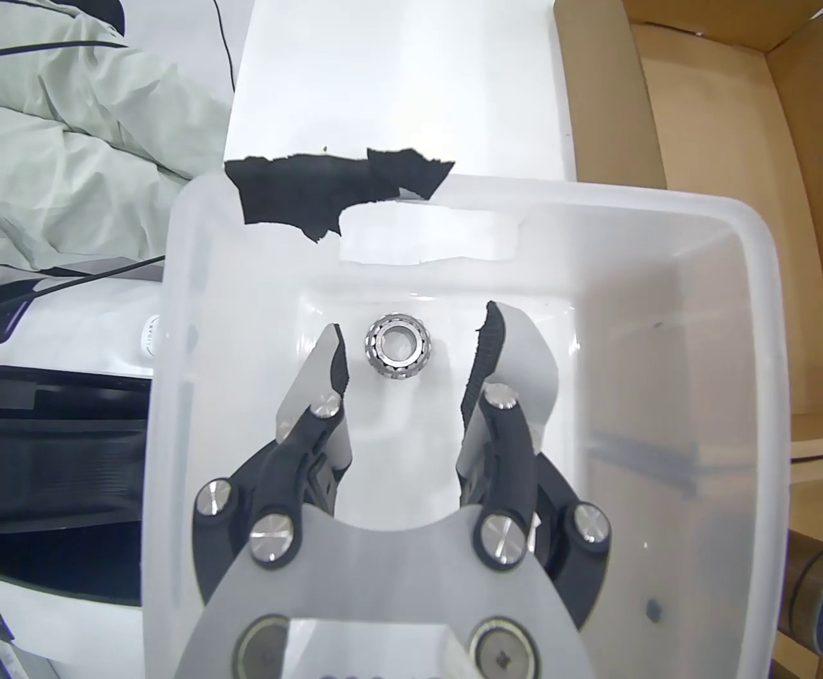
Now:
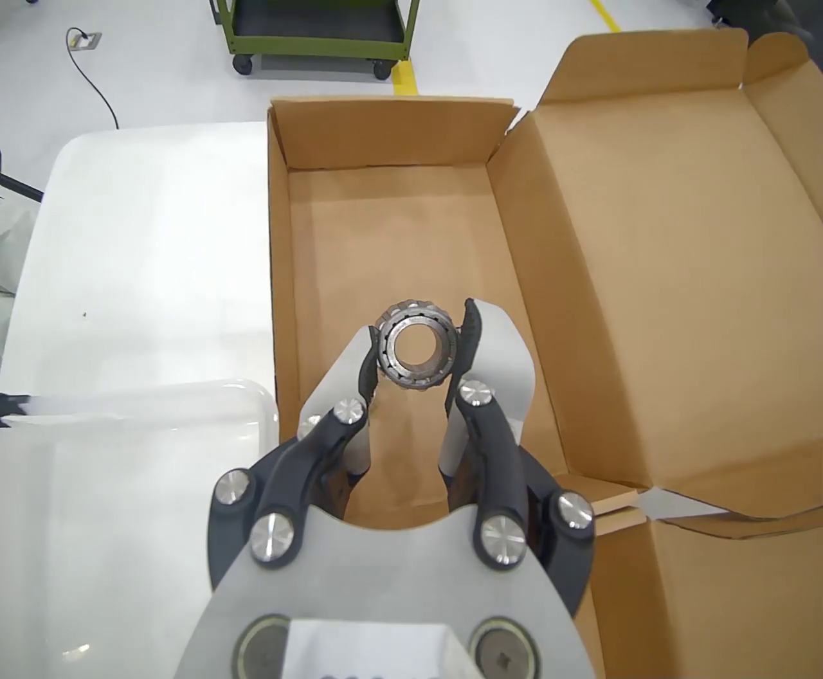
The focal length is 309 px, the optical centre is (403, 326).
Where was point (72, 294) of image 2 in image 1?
[309, 121]
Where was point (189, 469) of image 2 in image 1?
[466, 340]
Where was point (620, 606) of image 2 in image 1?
out of view
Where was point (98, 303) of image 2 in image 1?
[343, 136]
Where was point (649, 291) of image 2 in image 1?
out of view
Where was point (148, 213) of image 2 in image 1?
[393, 39]
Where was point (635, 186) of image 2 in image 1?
out of view
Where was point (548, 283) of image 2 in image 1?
out of view
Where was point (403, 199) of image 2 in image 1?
[689, 69]
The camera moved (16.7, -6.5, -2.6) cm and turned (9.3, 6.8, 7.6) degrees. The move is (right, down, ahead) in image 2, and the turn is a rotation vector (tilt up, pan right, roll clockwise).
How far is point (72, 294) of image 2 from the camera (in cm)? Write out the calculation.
In image 1: (309, 121)
Lens distortion: too large to triangulate
Depth ≈ 23.5 cm
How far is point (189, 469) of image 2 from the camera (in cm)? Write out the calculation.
In image 1: (466, 340)
Lens distortion: small
Without the rotation = (466, 340) rotated by (-9.3, -6.8, -7.6) degrees = (434, 384)
Parallax in x = 434 - 189 = 245 px
Pixels from centre = 434 - 403 = 31 px
Depth = (focal length * move right - pixels from centre * move ahead) / parallax = (309 * 16.7 - 31 * (-2.6)) / 245 = (5160.3 - (-80.6)) / 245 = 5240.9 / 245 = 21.4 cm
